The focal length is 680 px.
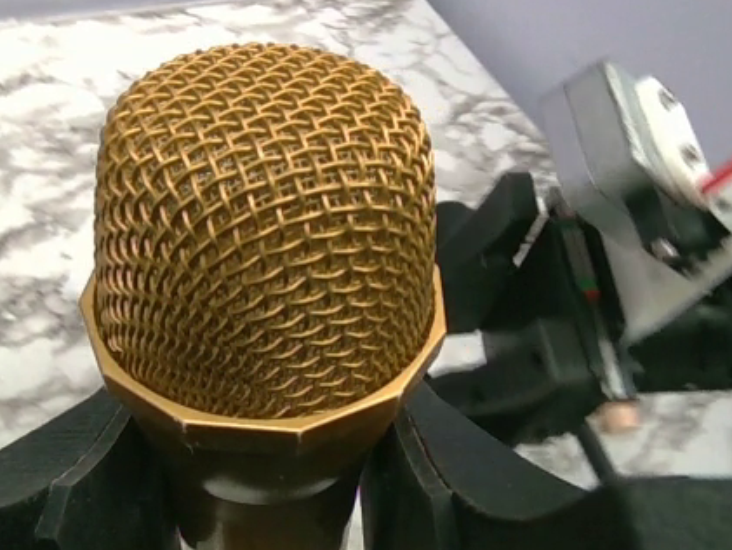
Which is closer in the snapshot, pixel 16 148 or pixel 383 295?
pixel 383 295

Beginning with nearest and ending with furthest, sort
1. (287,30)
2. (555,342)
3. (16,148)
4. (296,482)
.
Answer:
(296,482), (555,342), (16,148), (287,30)

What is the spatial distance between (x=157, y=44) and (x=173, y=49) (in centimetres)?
1.7

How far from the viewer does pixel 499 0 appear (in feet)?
2.925

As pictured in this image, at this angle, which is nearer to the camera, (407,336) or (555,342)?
(407,336)

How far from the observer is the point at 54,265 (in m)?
0.516

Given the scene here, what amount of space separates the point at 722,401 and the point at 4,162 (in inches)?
28.39

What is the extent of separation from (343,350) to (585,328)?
0.162 m

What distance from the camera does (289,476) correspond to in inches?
3.54

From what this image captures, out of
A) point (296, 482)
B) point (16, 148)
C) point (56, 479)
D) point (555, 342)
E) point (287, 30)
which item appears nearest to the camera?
point (56, 479)

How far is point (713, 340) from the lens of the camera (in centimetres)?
25.1

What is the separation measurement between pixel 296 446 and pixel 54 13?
0.718 metres

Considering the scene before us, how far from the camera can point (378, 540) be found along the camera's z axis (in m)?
0.100

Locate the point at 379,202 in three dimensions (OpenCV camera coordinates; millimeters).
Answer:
(1, -8, 79)

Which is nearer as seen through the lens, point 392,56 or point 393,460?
point 393,460

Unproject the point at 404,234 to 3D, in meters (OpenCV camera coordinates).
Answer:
(0.004, -0.005, 0.083)

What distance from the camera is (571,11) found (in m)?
0.821

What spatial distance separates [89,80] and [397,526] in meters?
0.654

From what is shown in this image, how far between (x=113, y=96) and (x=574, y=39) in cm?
53.7

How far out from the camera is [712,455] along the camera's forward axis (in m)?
0.673

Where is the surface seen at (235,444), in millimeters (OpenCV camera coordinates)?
(-16, 21, 83)

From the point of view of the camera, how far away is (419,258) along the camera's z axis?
8.8cm

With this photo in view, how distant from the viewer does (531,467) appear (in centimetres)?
8.2
